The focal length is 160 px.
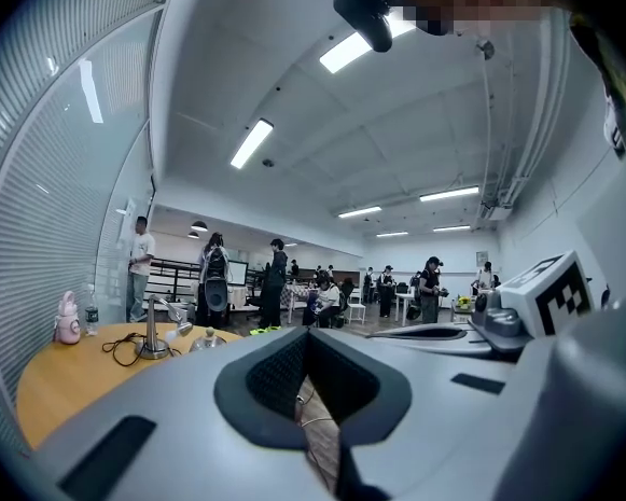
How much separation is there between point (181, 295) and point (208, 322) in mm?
1313

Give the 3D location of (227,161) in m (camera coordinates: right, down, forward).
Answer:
(-1.949, -2.075, 3.210)

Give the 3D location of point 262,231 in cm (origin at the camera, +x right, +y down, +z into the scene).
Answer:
(-132.7, -51.2, 413.2)

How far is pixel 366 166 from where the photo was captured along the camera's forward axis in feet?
11.470

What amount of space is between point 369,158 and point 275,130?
2.060 m

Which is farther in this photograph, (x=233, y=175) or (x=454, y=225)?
(x=454, y=225)

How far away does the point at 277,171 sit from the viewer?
3882 millimetres

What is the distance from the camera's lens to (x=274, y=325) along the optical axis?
266.3cm

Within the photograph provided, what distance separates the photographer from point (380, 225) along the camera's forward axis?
6.008 m

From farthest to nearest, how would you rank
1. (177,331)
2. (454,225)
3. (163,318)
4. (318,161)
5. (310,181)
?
1. (454,225)
2. (310,181)
3. (318,161)
4. (163,318)
5. (177,331)

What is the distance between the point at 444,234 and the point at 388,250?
2.360 m

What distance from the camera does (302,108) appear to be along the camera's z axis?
2.203m

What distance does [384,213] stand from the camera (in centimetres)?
541.0

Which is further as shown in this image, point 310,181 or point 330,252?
point 330,252

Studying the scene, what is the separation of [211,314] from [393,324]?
3.965 metres

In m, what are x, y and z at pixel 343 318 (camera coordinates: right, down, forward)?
(0.587, 1.311, 2.987)

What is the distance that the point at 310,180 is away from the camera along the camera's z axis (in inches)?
164.56

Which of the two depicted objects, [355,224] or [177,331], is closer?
[177,331]

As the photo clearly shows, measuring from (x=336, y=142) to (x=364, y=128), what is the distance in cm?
63.0

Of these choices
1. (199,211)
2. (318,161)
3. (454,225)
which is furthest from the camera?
(454,225)

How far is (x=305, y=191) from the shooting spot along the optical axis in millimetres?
4788

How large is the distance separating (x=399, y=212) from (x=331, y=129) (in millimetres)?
3778

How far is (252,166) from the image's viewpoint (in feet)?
12.168
